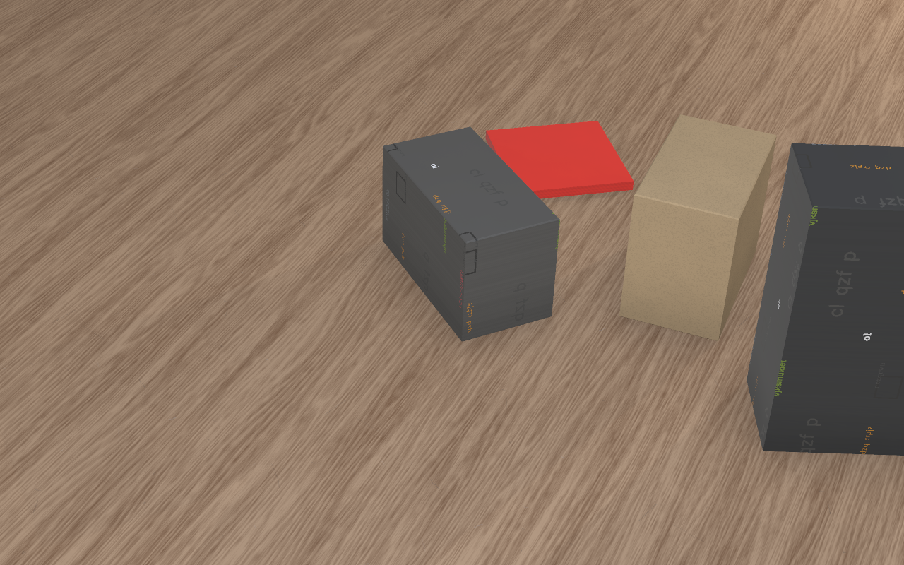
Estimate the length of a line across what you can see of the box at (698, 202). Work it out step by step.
Physical size ≈ 14.1 cm
Endpoints: (672, 329), (716, 122)
Size in pixels = sqrt((716 - 672)^2 + (329 - 122)^2) = 212 px
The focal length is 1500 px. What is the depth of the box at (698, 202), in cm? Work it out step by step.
Distance = focal length * physical size / size in pixels = 1500 * 14.1 / 212 = 99.8 cm
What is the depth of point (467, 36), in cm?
129.1
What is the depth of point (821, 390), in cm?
84.5
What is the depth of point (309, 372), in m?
0.918
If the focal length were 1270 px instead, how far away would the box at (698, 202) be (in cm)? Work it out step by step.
Distance = focal length * physical size / size in pixels = 1270 * 14.1 / 212 = 84.5 cm
